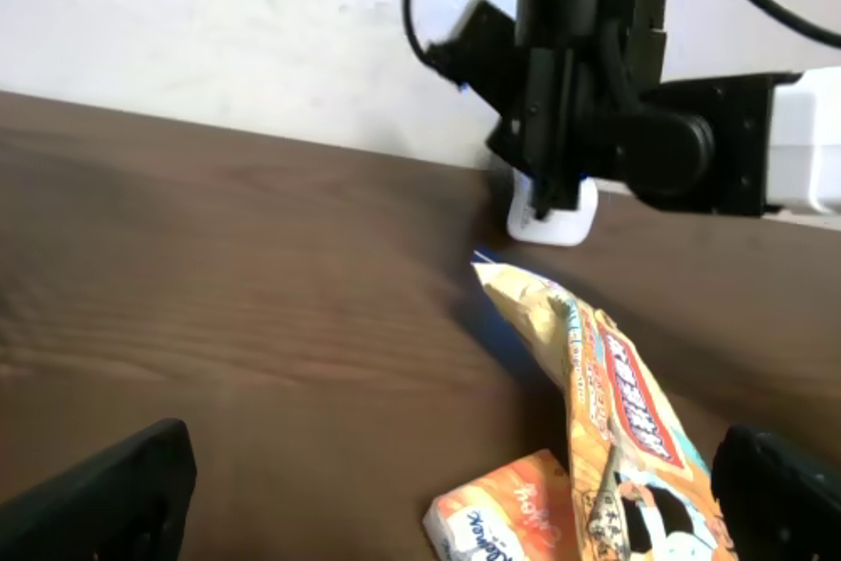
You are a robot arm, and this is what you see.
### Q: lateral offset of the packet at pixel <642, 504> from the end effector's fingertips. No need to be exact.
0.08 meters to the right

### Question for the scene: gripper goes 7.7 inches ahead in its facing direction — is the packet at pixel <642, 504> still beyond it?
no

